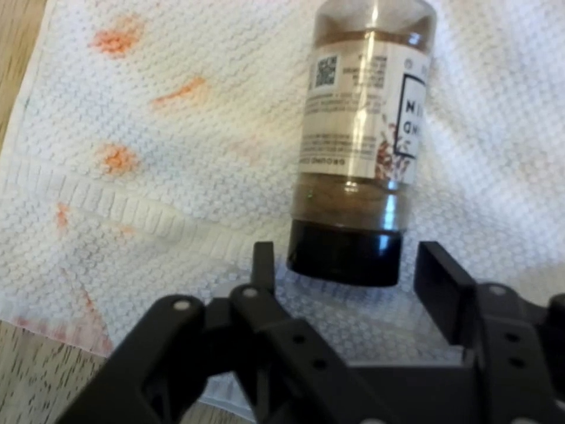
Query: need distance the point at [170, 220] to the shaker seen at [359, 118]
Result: 9.4 cm.
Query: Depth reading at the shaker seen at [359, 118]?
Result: 15.5 cm.
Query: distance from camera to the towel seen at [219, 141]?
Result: 19.0 cm.
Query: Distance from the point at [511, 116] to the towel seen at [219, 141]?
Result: 12.7 cm.
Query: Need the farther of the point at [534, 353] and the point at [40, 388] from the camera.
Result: The point at [40, 388].
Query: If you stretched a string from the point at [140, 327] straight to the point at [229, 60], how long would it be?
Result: 12.8 cm.
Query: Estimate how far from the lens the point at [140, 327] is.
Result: 10.5 cm.
